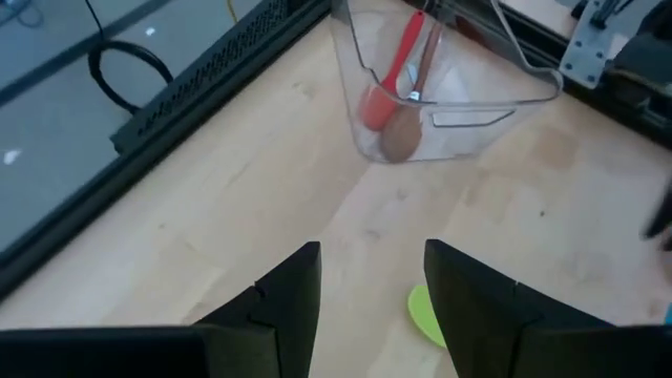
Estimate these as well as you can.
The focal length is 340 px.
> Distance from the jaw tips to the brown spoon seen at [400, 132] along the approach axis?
230 mm more.
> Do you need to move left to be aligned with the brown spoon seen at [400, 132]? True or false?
False
